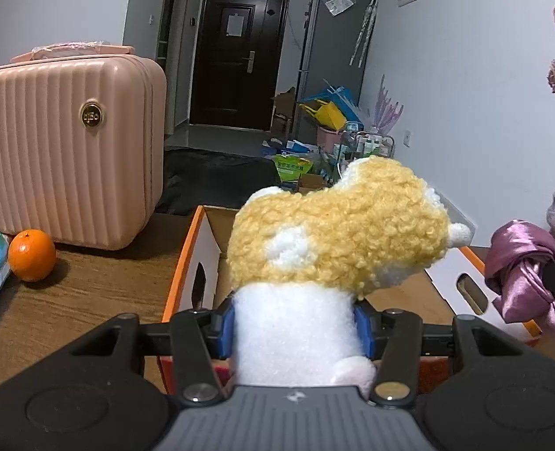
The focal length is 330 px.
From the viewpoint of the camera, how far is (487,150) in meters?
0.969

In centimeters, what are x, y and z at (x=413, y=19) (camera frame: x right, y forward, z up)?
(80.5, 157.3, 124.5)

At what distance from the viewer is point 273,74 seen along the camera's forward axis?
4218 millimetres

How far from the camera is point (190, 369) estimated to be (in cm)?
7.0

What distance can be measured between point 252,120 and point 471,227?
3958 mm

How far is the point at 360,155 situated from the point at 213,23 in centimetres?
341.1

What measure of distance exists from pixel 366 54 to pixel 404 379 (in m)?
2.970

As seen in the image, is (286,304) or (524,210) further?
(524,210)

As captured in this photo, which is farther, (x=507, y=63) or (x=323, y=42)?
(x=323, y=42)

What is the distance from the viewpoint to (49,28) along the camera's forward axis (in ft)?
6.165

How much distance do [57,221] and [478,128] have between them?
128.0cm

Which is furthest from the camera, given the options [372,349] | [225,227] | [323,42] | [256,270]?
[323,42]

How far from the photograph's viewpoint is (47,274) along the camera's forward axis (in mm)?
310

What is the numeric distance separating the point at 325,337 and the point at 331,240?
0.036 m

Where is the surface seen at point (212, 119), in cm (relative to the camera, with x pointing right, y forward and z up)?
(-95.7, 451.4, 152.0)

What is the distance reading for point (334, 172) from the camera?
223.7 centimetres

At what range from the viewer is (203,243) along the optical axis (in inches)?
13.52

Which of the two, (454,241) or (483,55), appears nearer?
(454,241)

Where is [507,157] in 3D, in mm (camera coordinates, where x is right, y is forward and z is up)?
(744, 861, 217)

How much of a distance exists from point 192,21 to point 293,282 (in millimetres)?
4554

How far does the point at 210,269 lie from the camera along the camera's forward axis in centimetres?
34.9

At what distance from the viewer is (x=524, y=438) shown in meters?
0.036

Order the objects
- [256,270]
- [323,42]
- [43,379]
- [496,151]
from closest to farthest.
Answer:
[43,379] < [256,270] < [496,151] < [323,42]
